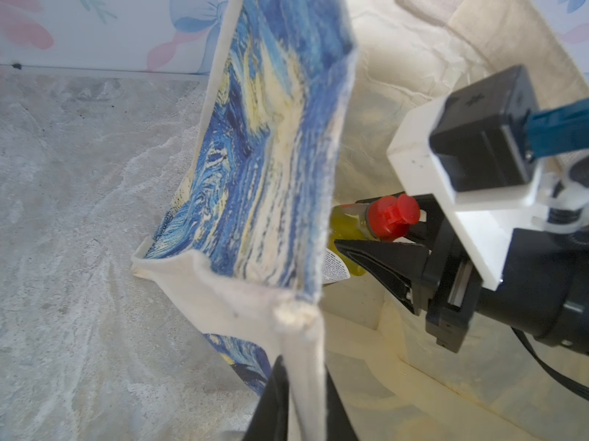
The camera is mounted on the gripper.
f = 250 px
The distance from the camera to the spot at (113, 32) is 30 cm.
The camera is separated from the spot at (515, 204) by 9 cm.
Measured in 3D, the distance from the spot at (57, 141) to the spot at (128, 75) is 12 cm.
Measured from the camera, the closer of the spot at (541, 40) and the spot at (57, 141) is the spot at (541, 40).
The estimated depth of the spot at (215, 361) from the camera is 27 cm.
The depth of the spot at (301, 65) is 8 cm.
